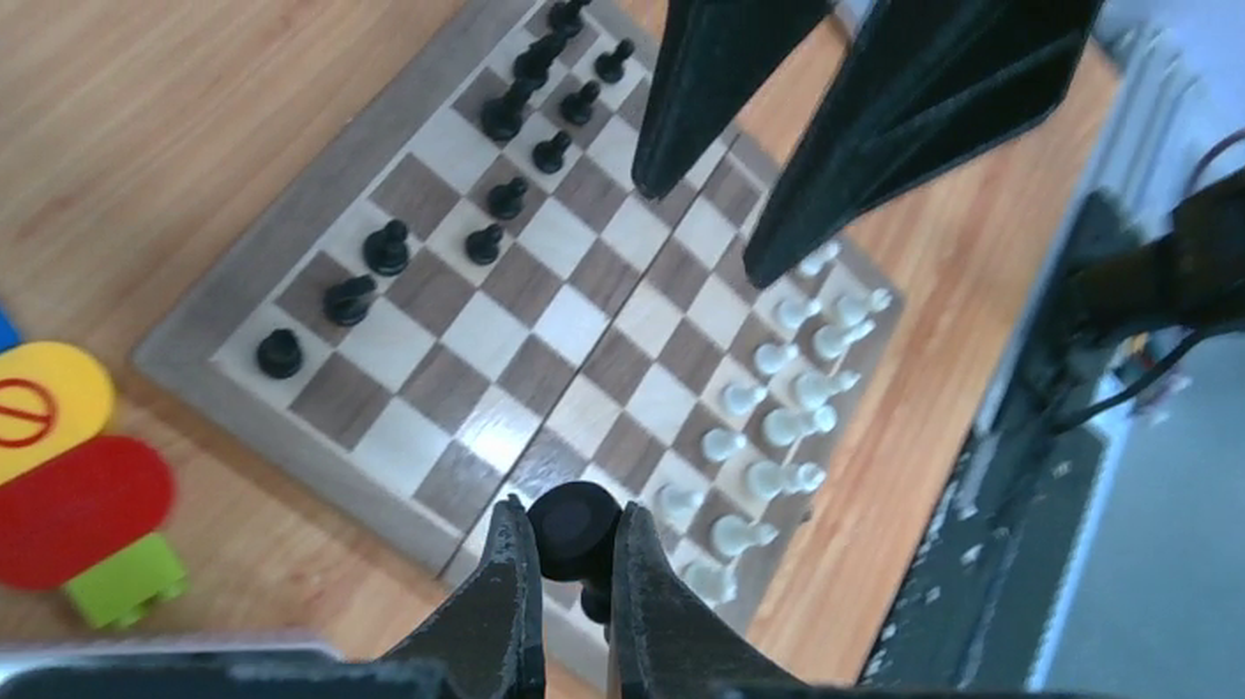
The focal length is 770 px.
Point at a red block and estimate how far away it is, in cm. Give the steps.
Location: (73, 511)
Endpoints: (45, 464), (97, 562)
Apparent span = √((97 - 45)² + (562 - 464)²) = 111 px
Physical span ≈ 3.8 cm
Distance = focal length × physical span / apparent span = 770 × 3.8 / 111 = 26.4 cm
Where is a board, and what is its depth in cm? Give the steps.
Location: (530, 371)
Endpoints: (325, 152), (762, 457)
Apparent span = √((762 - 325)² + (457 - 152)²) = 533 px
Physical span ≈ 24.9 cm
Distance = focal length × physical span / apparent span = 770 × 24.9 / 533 = 36.0 cm
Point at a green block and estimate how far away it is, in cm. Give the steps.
Location: (136, 578)
Endpoints: (111, 557), (144, 613)
Apparent span = √((144 - 111)² + (613 - 557)²) = 65 px
Physical span ≈ 2.3 cm
Distance = focal length × physical span / apparent span = 770 × 2.3 / 65 = 27.2 cm
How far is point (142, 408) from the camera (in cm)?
29.9
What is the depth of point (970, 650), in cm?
46.9
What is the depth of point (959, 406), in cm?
49.8
